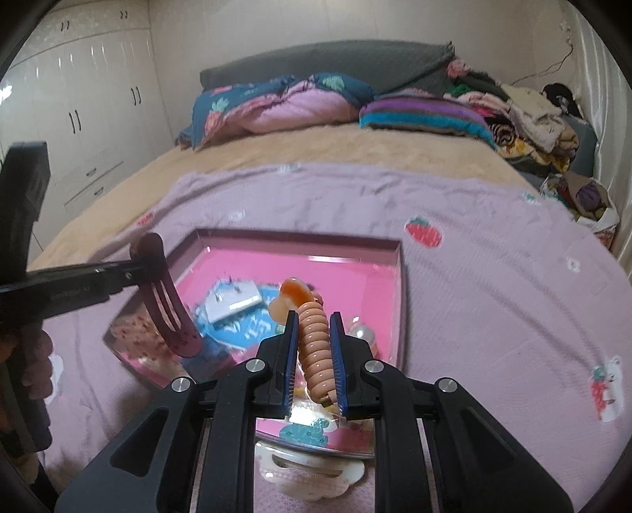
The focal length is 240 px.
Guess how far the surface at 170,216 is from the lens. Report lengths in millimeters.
Approximately 459 millimeters.

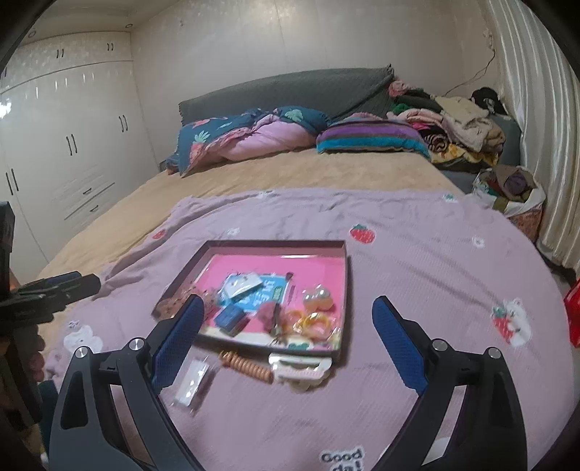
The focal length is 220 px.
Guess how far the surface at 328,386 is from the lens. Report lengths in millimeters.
Approximately 222 millimeters.

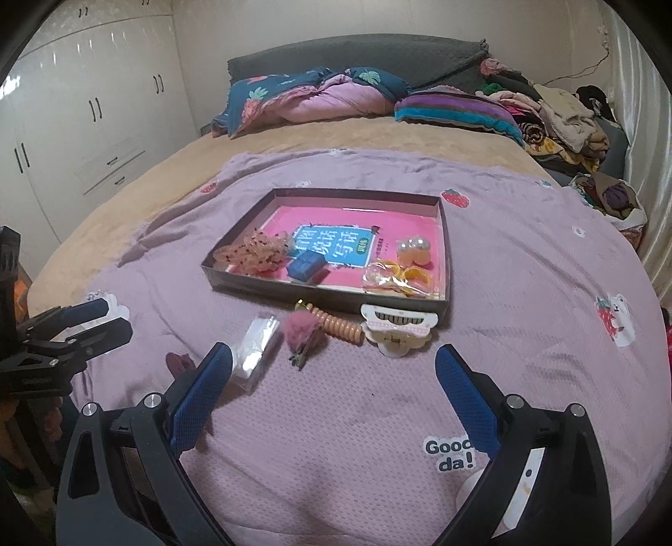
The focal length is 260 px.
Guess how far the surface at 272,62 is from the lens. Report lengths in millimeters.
Approximately 1553 millimeters.

